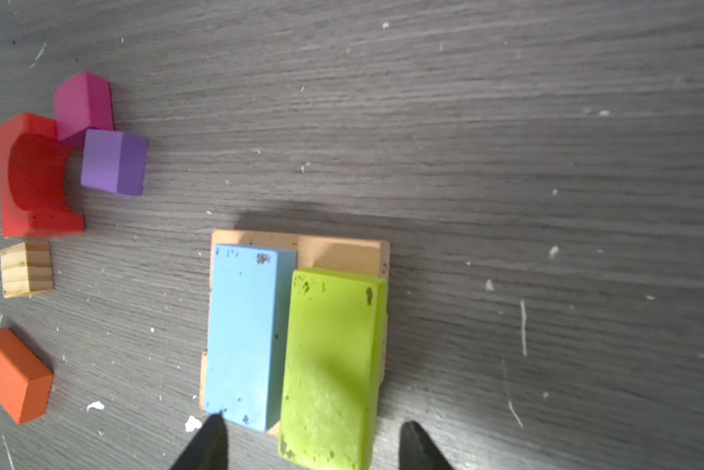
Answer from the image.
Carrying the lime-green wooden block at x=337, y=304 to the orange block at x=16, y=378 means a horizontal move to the left in the frame.
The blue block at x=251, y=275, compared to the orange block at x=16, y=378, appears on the right side in the image.
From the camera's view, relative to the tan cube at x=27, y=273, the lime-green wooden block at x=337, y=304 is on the right.
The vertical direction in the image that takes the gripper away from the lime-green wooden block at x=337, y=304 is down.
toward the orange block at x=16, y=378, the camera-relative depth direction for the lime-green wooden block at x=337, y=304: farther
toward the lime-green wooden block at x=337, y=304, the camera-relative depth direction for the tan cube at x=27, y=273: closer
